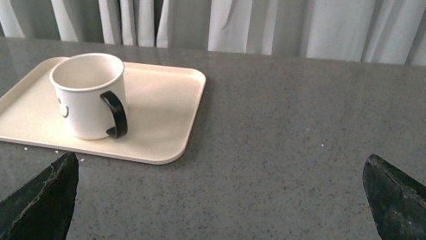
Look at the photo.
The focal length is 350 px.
Looking at the picture, what's the actual width of the mug @ (87, 94) in cm? Leave out the unit. 8.2
How long does the mug @ (87, 94) measure from end to end in cm? Leave out the unit. 12.1
Compute the depth of the mug @ (87, 94) in camera coordinates. [cm] Leave out the unit. 41.8
